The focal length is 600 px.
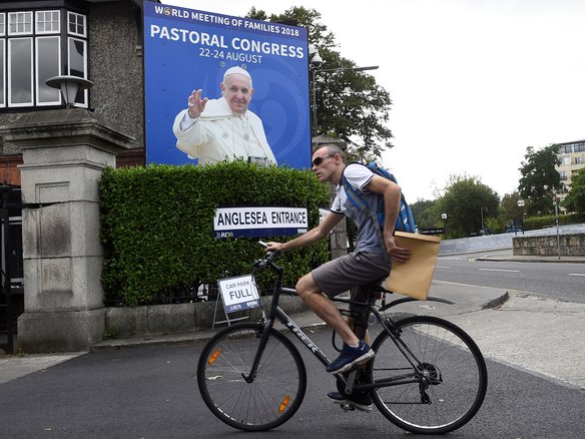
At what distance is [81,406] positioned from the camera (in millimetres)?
5088

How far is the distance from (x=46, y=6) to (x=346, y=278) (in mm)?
14915

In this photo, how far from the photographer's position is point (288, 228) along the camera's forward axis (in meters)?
9.73

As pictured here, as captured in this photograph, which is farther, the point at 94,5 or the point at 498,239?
the point at 498,239

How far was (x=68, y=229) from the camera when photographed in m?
8.34

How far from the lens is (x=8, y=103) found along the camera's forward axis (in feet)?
52.3

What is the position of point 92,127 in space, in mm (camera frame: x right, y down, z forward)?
(-2807, -1287, 8355)

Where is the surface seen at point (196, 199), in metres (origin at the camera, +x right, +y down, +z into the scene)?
(-1.43, -0.29, 8.91)

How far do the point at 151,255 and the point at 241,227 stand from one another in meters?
1.42

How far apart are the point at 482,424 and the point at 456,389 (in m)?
0.41

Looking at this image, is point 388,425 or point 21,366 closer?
point 388,425

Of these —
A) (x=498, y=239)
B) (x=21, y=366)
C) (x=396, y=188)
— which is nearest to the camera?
(x=396, y=188)

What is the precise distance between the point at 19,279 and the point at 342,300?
29.4 feet

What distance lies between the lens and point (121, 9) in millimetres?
16329

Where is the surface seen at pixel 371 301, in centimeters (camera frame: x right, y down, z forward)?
(54, 56, 411)

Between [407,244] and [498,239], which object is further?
[498,239]

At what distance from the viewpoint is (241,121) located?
13.7m

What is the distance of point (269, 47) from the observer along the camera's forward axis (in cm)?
1385

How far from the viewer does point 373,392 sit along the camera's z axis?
398 centimetres

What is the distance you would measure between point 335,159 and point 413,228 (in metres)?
0.73

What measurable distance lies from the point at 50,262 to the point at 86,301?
78cm

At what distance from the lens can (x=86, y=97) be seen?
16.1m

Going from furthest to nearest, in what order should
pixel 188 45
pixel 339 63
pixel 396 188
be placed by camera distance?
1. pixel 339 63
2. pixel 188 45
3. pixel 396 188
